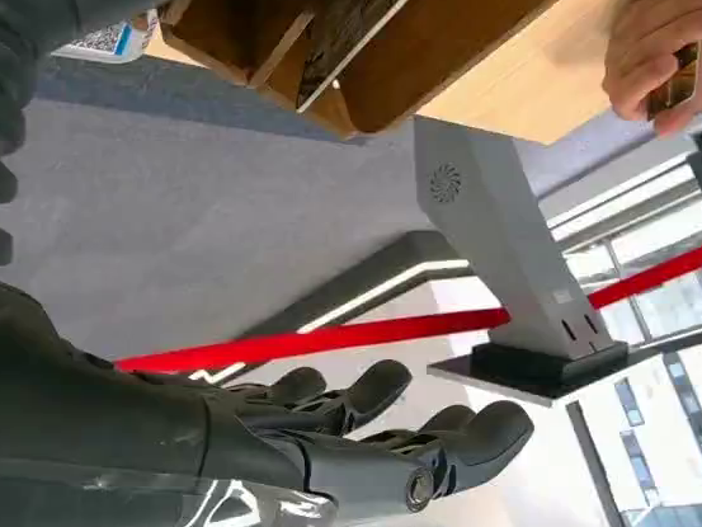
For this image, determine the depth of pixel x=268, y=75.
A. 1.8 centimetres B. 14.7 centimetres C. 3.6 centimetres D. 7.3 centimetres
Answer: B.
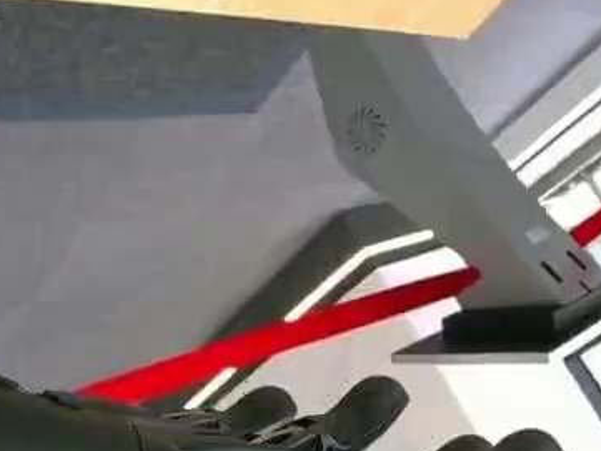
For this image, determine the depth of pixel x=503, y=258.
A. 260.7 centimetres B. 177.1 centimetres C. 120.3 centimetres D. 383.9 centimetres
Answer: C.
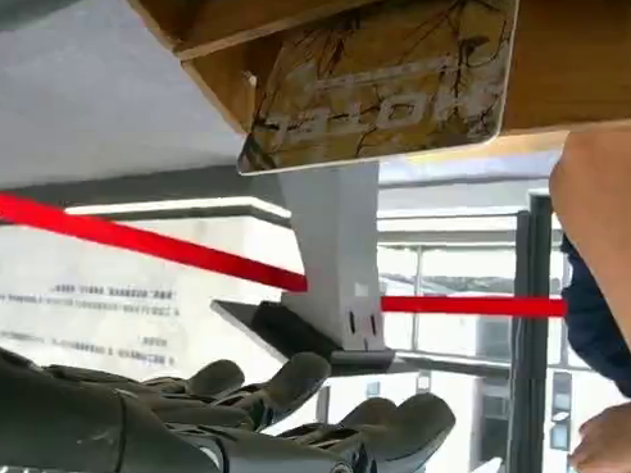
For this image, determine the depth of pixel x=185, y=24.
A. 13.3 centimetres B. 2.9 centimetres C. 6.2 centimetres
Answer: A.
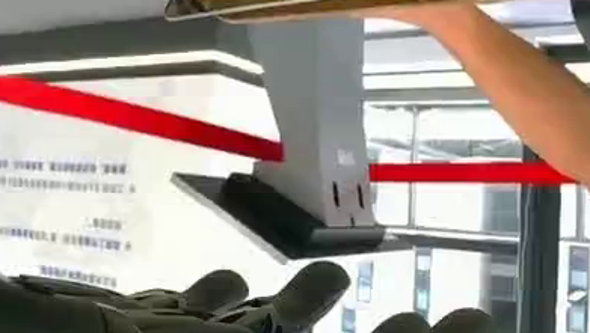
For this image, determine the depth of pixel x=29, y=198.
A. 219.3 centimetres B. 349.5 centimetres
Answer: B.
